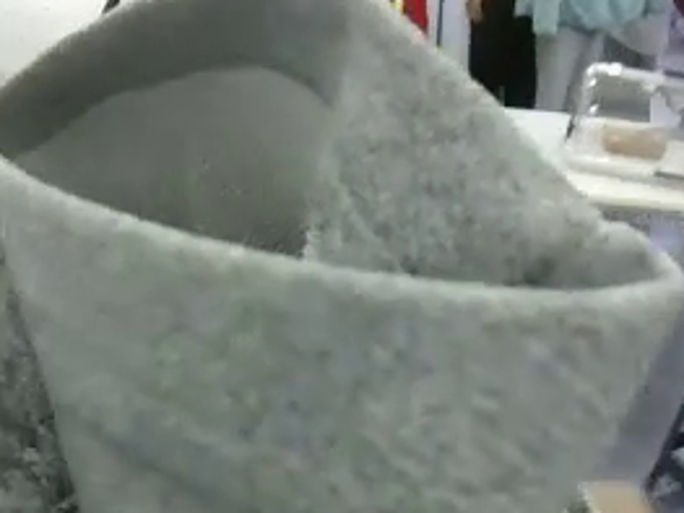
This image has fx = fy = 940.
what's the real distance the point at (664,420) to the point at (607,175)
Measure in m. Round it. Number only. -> 1.1
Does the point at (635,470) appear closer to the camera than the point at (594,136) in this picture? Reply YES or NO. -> NO
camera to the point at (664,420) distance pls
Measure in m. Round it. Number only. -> 2.6
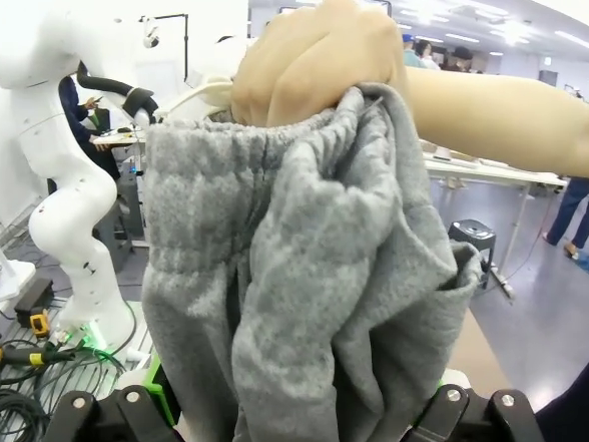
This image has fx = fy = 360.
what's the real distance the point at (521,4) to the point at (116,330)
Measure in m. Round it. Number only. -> 5.3
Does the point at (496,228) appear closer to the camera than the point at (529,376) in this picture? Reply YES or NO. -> NO
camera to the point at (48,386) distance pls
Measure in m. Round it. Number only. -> 0.6
